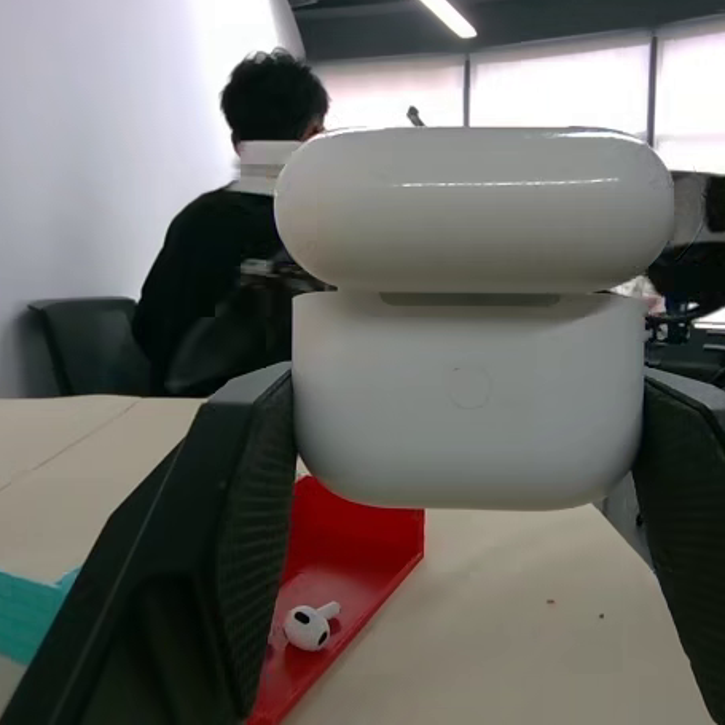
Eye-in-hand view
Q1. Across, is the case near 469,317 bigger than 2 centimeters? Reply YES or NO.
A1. YES

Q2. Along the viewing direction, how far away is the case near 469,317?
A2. roughly 8.6 centimeters

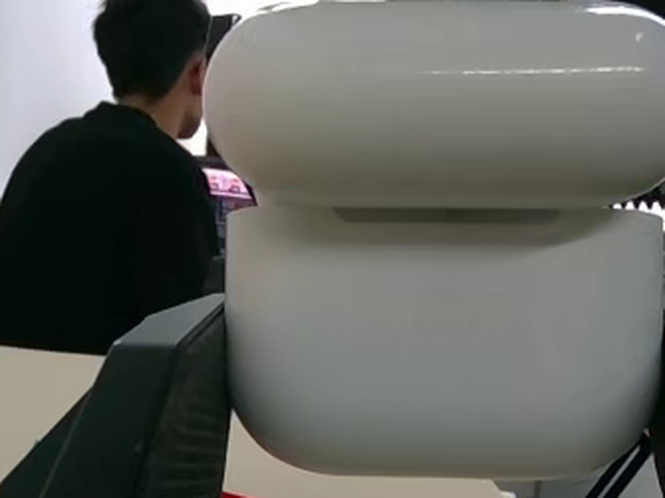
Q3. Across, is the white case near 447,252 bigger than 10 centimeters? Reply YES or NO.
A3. NO

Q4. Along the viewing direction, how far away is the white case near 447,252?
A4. roughly 8.6 centimeters

